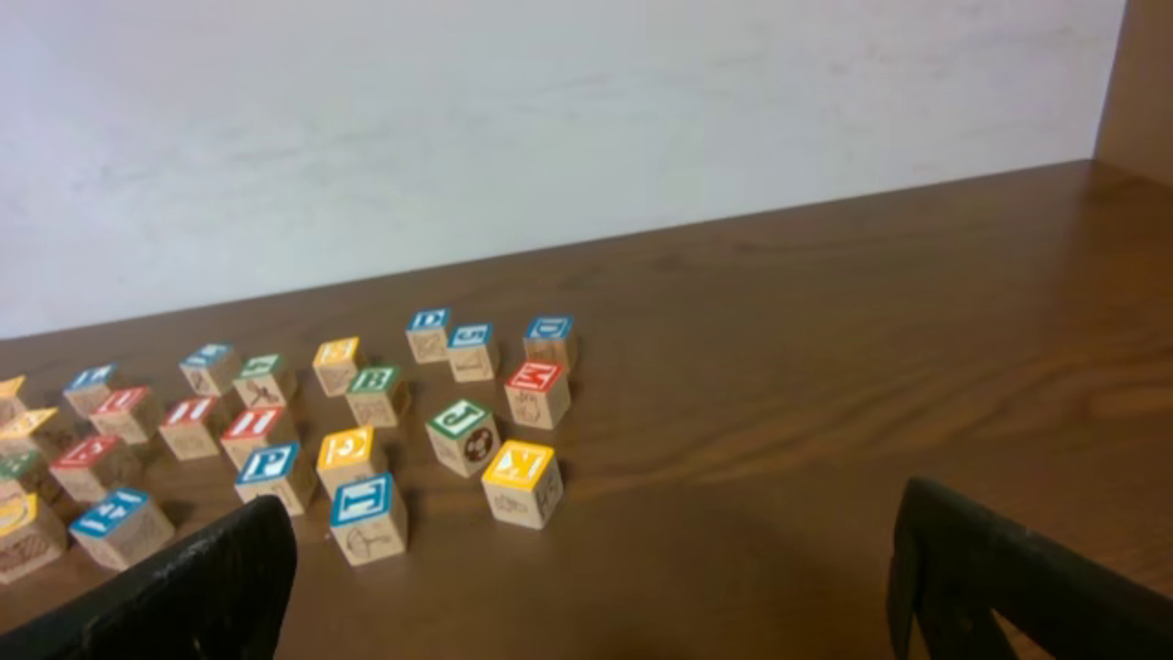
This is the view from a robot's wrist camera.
From the yellow-faced cube at (352, 459) to the block at (523, 477) it is 10 centimetres.
Seen from the camera, the yellow-faced cube at (352, 459) lies at a depth of 33 centimetres.
Looking through the camera, the block at (523, 477) is about 30 centimetres away.
